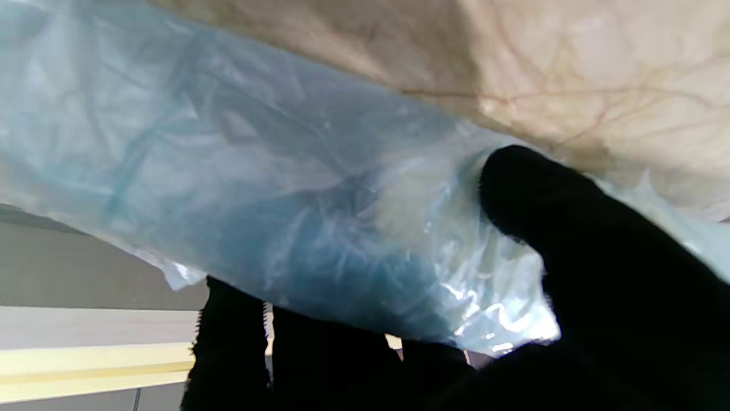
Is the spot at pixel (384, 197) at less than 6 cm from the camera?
no
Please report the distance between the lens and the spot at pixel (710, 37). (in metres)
About 0.074 m from the camera.
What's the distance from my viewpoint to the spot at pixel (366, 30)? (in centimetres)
7.9 cm, roughly.
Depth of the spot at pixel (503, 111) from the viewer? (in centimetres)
10.4 cm or so.
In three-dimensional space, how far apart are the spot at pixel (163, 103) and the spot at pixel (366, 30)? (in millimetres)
Straight line: 54 mm.
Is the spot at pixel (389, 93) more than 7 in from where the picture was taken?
no
